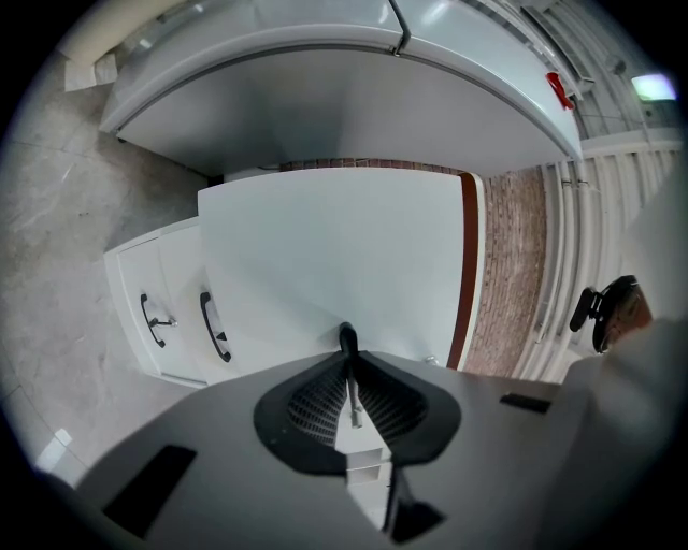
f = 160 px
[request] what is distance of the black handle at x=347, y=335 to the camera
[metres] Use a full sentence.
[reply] The black handle at x=347, y=335 has a depth from the camera of 0.111 m.
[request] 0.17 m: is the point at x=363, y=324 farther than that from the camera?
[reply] no
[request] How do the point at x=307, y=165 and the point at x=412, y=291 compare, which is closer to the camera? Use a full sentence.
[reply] For the point at x=307, y=165 versus the point at x=412, y=291, closer to the camera is the point at x=412, y=291.
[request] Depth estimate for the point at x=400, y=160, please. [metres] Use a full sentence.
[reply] The distance from the camera to the point at x=400, y=160 is 0.633 m.
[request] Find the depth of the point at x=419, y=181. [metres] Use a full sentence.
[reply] The point at x=419, y=181 is at a depth of 0.102 m.
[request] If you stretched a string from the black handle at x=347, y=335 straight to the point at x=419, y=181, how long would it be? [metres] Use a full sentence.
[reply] Measured point to point, the black handle at x=347, y=335 and the point at x=419, y=181 are 0.122 m apart.
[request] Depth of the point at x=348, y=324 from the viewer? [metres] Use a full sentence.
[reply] The point at x=348, y=324 appears at a camera distance of 0.116 m.
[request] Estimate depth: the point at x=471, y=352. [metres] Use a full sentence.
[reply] The depth of the point at x=471, y=352 is 0.992 m.
